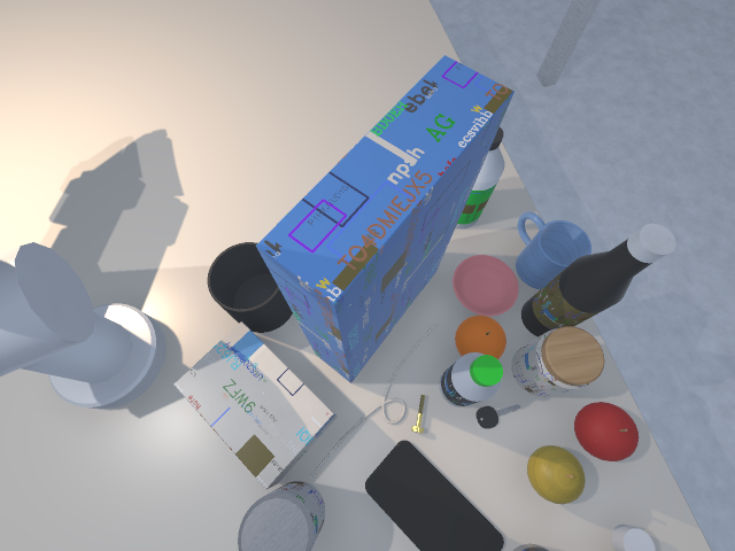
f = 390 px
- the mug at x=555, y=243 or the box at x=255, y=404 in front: box
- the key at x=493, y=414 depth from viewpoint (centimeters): 49
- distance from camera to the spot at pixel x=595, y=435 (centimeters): 44
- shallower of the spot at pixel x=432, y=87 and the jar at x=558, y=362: spot at pixel x=432, y=87
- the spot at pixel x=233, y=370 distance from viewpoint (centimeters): 45
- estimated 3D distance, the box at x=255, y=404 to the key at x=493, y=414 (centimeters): 29
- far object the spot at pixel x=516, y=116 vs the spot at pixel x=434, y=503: spot at pixel x=516, y=116
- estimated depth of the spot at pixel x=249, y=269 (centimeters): 54
